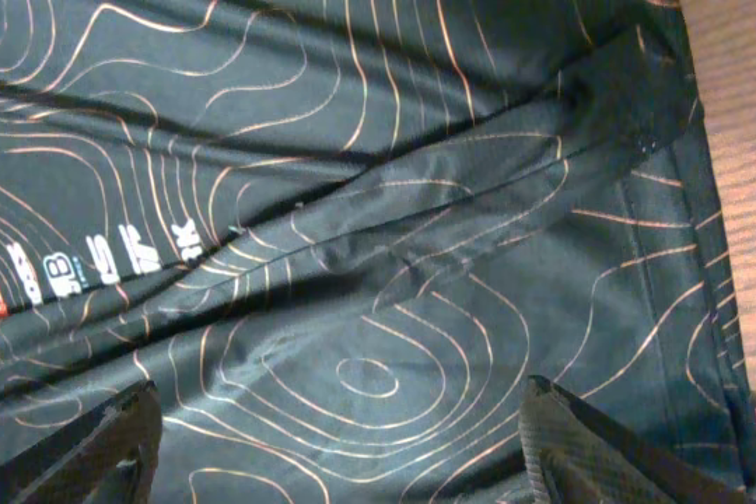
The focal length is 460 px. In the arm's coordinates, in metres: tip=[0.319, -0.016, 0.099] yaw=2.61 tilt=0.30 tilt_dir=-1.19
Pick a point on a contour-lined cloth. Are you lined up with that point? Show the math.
Contour-lined cloth: at (368, 280)
Where the gripper would land: (398, 270)
Error right in the image: about -0.013 m
Error up in the image: about -0.005 m
Image right, in the arm's axes = (cos(yaw), sin(yaw)) = (cos(2.61), sin(2.61)) = (-0.862, 0.507)
Image up, in the arm's axes = (-sin(yaw), cos(yaw)) = (-0.507, -0.862)
Move = error right * image right + error up * image up = -0.013 * (-0.862, 0.507) + (-0.005) * (-0.507, -0.862) = (0.014, -0.002) m
New position = tip + move = (0.319, -0.016) + (0.014, -0.002) = (0.333, -0.018) m
Length of the move = sqrt(0.014^2 + (-0.002)^2) = 0.014 m
Lined up (within 0.02 m)? 0.014 < 0.02, so yes
